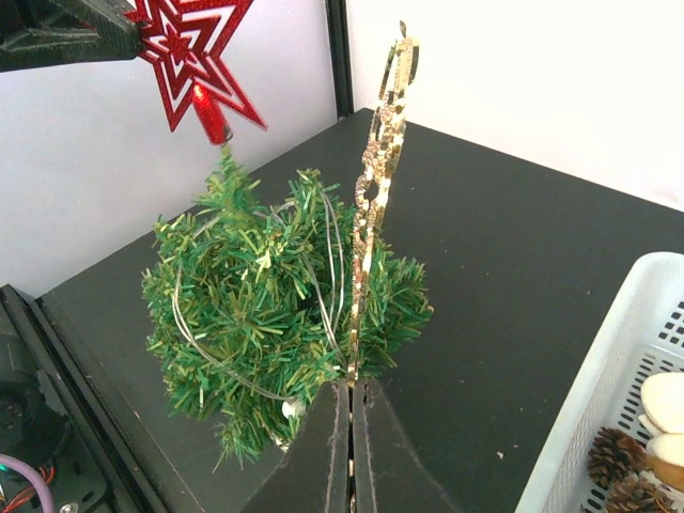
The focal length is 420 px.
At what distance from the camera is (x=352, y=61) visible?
34.85 inches

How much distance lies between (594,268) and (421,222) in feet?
0.782

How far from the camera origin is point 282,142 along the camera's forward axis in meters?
0.891

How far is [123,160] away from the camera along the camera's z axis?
66.8cm

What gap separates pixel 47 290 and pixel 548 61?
33.74 inches

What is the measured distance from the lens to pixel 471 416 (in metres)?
0.420

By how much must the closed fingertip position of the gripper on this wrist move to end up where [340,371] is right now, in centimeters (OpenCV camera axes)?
(-0.1, 2.9, 13.4)

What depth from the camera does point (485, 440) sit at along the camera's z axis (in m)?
0.402

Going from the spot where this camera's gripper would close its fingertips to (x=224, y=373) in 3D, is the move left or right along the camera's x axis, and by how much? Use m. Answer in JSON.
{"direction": "left", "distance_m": 0.070}

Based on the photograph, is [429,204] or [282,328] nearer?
[282,328]

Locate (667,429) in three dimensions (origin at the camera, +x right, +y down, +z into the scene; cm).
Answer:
(28.6, 14.9, 35.9)

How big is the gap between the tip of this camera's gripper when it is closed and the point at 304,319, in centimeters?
14.8

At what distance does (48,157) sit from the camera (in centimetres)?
59.1

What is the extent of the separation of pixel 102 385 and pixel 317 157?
52.4cm

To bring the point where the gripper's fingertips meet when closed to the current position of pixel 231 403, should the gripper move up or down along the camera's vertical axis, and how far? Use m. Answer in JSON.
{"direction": "down", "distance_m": 0.056}

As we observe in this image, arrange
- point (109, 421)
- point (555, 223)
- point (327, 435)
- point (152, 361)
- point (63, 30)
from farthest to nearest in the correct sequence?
point (555, 223) → point (152, 361) → point (109, 421) → point (63, 30) → point (327, 435)

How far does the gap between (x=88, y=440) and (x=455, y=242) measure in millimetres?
510

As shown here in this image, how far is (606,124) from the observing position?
0.605 m

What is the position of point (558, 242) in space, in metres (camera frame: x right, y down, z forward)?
(0.307, -0.022, 0.579)

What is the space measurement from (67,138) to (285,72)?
16.17 inches

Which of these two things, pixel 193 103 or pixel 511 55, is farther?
pixel 511 55

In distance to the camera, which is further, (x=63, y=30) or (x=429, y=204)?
(x=429, y=204)

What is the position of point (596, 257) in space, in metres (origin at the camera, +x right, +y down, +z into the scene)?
(0.345, -0.001, 0.552)

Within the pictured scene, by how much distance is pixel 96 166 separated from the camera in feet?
2.106

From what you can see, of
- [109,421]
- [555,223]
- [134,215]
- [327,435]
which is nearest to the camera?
[327,435]

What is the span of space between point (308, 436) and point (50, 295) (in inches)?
27.45

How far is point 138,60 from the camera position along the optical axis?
61.6cm
